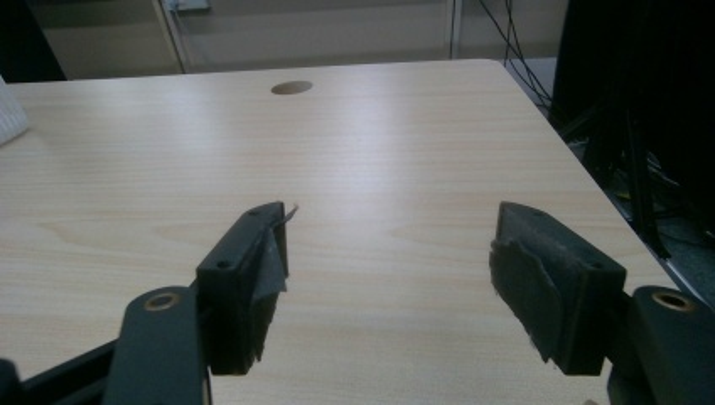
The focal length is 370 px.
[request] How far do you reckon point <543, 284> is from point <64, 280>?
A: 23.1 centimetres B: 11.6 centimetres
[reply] A
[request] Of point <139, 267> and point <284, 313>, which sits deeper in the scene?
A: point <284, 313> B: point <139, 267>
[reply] B
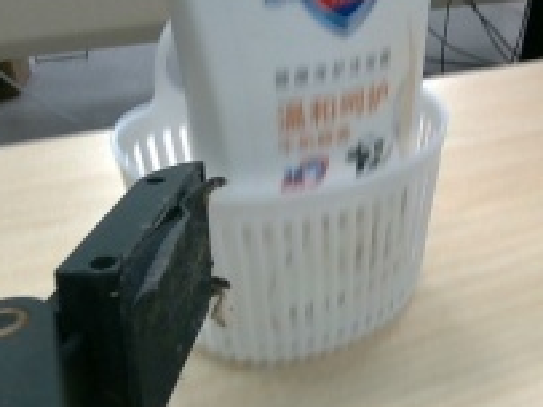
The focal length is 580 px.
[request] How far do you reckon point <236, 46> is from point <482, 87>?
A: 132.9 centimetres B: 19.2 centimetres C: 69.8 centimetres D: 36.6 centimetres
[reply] D
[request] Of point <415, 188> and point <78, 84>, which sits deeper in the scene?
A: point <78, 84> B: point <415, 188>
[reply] A
